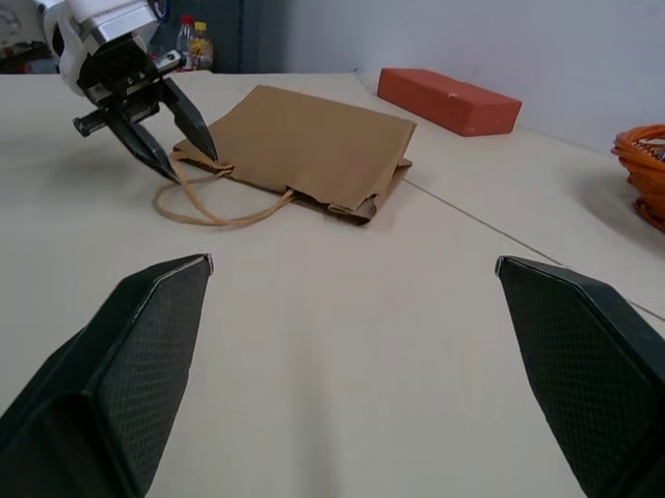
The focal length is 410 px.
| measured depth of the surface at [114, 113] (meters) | 0.291 |
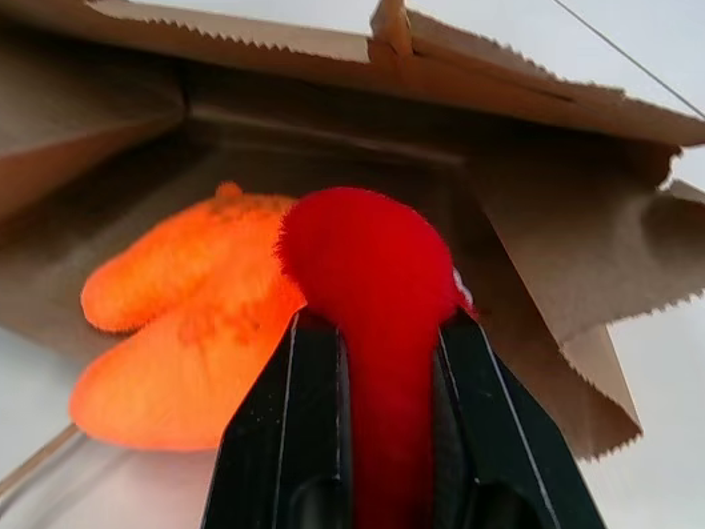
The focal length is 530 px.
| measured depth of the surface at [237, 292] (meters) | 0.135 |
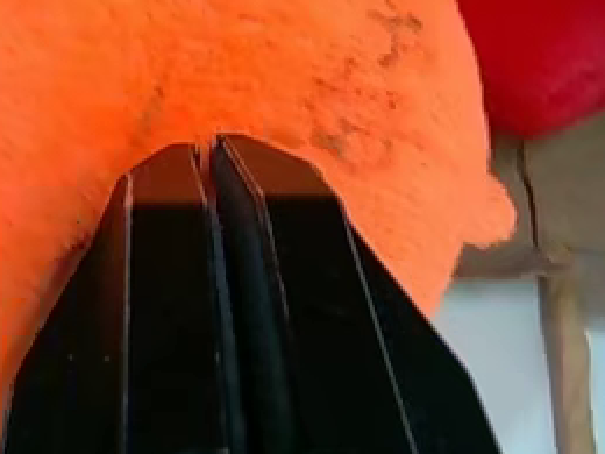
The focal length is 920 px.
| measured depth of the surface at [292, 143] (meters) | 0.104 |
